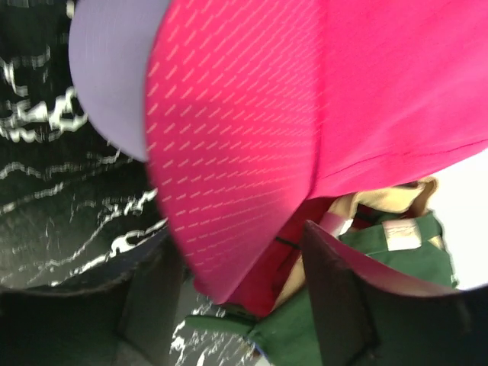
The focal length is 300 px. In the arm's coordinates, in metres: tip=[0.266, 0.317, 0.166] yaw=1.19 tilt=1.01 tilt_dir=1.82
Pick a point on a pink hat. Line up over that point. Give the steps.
Pink hat: at (284, 103)
Spot straight below the gripper: (93, 172)
Gap right in the picture ≈ -0.020 m (as if seen from straight overhead; perspective puts the point's pixel right of the landing spot)
Gap up in the picture ≈ 0.061 m
Picture right, in the arm's axes = (cos(yaw), sin(yaw)) = (cos(1.19), sin(1.19)) = (0.372, 0.928)
Picture up, in the arm's axes = (-sin(yaw), cos(yaw)) = (-0.928, 0.372)
Move = gap right × picture right + gap up × picture up = -0.020 × (0.372, 0.928) + 0.061 × (-0.928, 0.372) = (-0.064, 0.004) m
Target = tip + move = (0.266, 0.317) + (-0.064, 0.004) = (0.202, 0.321) m
Distance to move = √((-0.064)² + 0.004²) = 0.064 m
Lined up before the move (within 0.02 m)? 0.064 ≥ 0.02, so no
